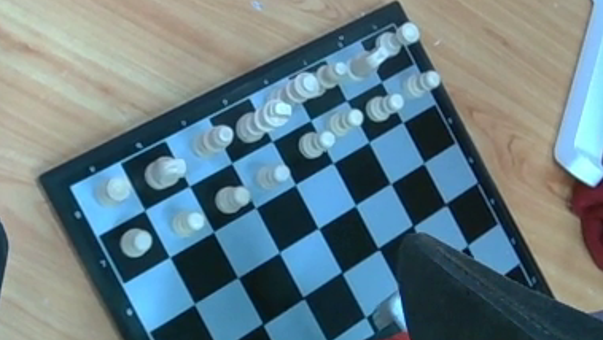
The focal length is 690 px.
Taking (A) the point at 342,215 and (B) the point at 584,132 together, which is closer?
(A) the point at 342,215

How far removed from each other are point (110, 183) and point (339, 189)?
6.15 inches

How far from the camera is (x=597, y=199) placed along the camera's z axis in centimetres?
53.7

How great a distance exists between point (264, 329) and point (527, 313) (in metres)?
0.33

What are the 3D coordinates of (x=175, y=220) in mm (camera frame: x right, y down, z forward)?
(-75, 30, 400)

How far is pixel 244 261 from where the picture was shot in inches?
16.54

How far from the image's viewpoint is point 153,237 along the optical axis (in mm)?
397

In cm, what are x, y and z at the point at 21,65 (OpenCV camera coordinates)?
(-16.8, -6.3, 39.2)

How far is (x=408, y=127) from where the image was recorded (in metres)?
0.49

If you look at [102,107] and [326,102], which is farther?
[326,102]

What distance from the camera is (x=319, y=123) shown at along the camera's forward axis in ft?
1.49

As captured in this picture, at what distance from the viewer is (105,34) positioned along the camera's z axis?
16.45 inches

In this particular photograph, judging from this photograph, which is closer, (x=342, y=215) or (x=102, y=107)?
(x=102, y=107)

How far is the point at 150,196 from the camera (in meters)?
0.40

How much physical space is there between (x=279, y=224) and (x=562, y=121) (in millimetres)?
266

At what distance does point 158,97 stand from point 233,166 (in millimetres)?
65

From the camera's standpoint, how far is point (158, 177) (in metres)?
0.38

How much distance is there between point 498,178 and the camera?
0.54 metres

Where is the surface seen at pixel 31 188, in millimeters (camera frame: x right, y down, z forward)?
(-159, 11, 385)

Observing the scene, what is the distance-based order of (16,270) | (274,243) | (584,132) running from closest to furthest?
(16,270) → (274,243) → (584,132)

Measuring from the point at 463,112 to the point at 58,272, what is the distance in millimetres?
315

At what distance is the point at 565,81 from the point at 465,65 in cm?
9.6

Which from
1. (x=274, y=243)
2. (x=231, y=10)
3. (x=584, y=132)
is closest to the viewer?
(x=274, y=243)
